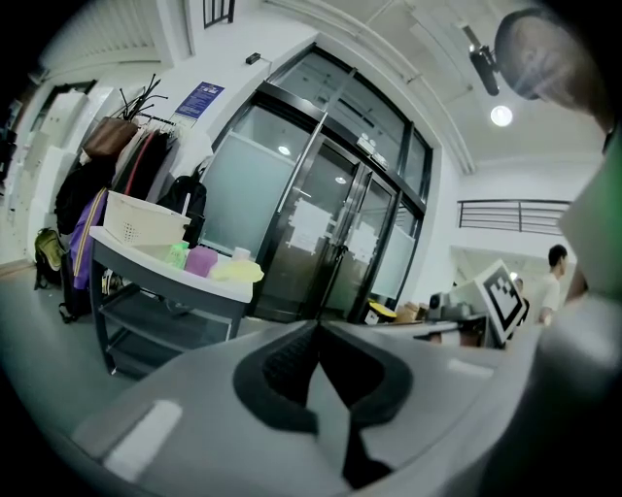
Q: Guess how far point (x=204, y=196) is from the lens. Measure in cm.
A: It's 87.2 centimeters away.
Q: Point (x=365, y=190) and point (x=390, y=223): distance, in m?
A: Just about 0.709 meters.
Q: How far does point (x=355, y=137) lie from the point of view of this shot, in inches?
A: It's roughly 69.0 inches from the lens.
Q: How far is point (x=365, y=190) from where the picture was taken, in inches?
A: I'd estimate 75.0 inches.
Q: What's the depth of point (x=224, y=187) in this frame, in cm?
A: Close to 134.2 centimeters.
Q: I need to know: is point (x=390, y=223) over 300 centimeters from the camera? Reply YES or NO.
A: NO
